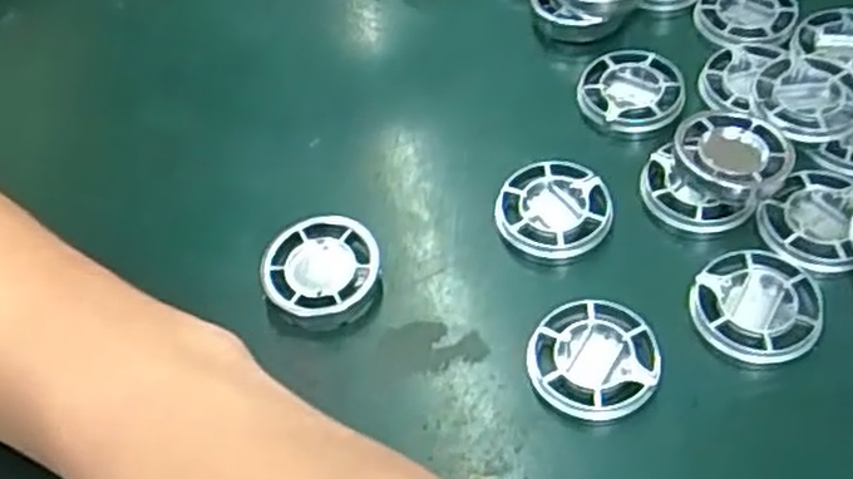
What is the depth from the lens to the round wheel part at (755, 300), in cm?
29.0
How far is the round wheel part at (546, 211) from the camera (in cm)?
31.7
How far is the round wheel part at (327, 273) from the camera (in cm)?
31.0
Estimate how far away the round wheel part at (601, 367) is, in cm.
28.2
